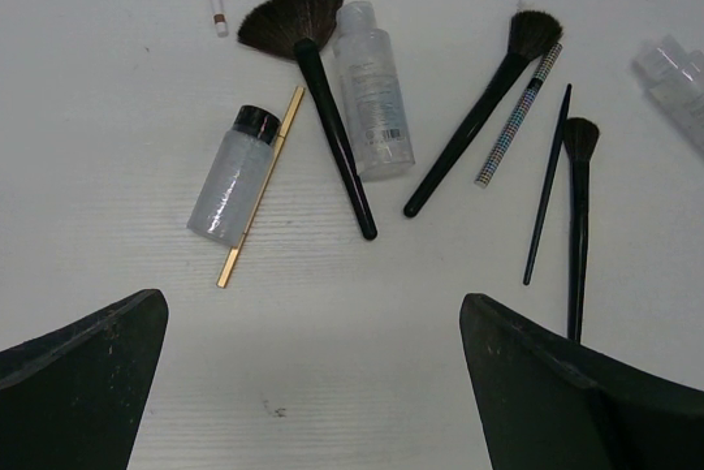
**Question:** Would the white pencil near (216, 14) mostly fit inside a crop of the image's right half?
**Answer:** no

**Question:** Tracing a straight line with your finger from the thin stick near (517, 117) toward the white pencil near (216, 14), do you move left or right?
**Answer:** left

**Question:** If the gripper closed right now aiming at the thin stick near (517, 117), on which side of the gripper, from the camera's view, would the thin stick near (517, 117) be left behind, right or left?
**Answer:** right

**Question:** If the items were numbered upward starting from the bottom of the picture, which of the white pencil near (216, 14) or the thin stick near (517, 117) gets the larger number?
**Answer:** the white pencil

